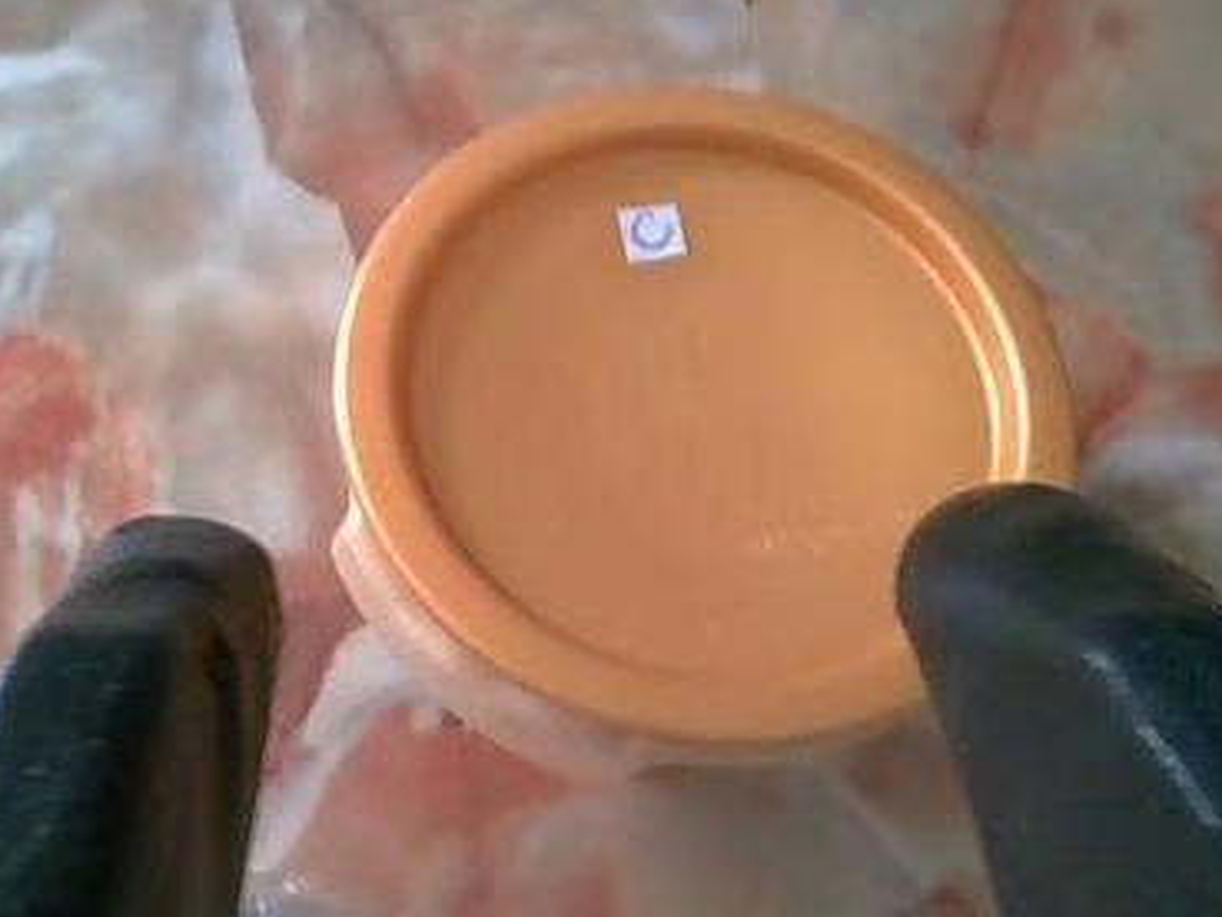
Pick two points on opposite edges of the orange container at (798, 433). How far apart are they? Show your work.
True size ~ 12.1 cm
Endpoints: (337, 433), (1074, 433)
Apparent size = 1074 - 337 = 737 px
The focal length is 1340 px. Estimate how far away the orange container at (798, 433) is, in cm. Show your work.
Distance = focal length * true size / apparent size = 1340 * 12.1 / 737 = 22.0 cm
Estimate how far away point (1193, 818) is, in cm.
6.7
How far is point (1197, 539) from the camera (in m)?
0.275
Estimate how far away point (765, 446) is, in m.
0.225
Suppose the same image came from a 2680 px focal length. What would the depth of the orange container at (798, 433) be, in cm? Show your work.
Distance = focal length * true size / apparent size = 2680 * 12.1 / 737 = 44.0 cm
